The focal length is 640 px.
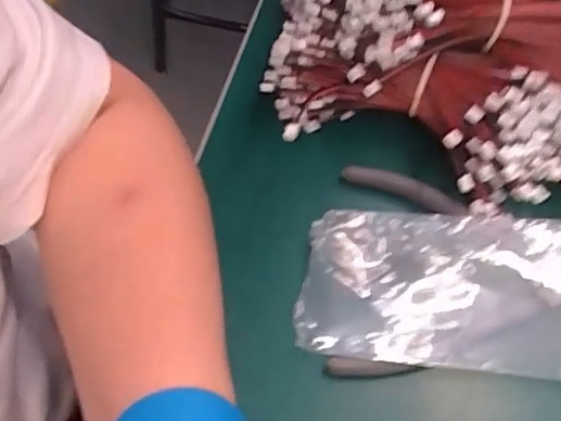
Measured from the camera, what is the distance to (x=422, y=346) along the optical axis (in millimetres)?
298

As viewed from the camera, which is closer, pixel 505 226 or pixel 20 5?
pixel 20 5

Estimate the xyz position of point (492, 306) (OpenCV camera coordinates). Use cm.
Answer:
(10.3, 4.7, 30.7)

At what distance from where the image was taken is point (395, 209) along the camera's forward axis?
33.6 cm

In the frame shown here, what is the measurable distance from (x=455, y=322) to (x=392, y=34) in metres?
0.143

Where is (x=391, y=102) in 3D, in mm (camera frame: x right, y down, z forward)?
(61, -59, 349)

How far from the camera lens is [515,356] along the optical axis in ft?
0.972

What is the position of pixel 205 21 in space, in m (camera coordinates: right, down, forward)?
(-0.138, -0.349, 1.174)

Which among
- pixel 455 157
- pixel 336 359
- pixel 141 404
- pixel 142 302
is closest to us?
pixel 141 404

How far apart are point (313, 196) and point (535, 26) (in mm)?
142

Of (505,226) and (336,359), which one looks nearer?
(336,359)

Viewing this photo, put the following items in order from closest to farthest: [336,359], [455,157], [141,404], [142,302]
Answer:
1. [141,404]
2. [142,302]
3. [336,359]
4. [455,157]

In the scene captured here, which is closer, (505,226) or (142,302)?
(142,302)

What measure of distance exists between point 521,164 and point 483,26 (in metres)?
0.071

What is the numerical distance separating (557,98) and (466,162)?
52mm

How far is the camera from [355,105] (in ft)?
1.156

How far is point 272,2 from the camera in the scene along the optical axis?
43.8 centimetres

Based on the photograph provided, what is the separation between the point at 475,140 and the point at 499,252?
0.193 ft

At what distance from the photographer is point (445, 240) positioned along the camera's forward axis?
0.326m

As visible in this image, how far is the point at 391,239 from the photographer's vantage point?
330 millimetres

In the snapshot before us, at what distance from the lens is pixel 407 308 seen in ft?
0.993

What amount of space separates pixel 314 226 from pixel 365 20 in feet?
0.343

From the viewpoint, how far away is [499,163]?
1.030ft
